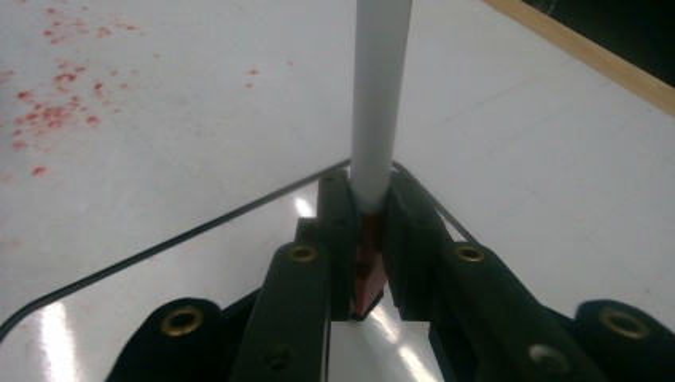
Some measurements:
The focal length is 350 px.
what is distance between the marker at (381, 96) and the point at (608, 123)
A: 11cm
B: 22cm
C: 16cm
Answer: B
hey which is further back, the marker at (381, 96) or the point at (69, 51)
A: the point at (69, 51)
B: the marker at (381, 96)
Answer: A
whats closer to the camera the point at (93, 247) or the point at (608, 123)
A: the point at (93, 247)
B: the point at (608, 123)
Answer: A
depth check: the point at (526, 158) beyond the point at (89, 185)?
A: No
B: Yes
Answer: B
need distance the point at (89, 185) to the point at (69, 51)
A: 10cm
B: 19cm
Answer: A
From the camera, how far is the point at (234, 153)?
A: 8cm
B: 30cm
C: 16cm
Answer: C
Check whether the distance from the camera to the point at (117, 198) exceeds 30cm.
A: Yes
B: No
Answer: B
